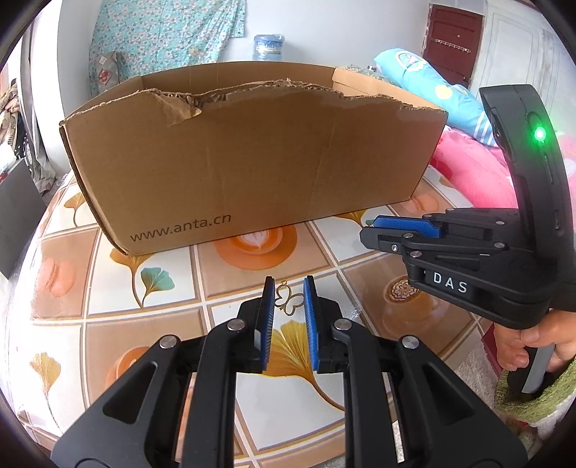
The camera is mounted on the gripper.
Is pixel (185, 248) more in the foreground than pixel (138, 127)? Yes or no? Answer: No
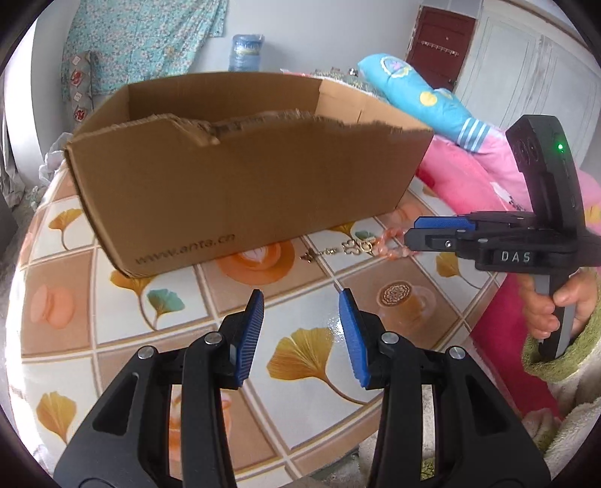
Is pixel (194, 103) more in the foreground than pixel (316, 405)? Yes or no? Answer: No
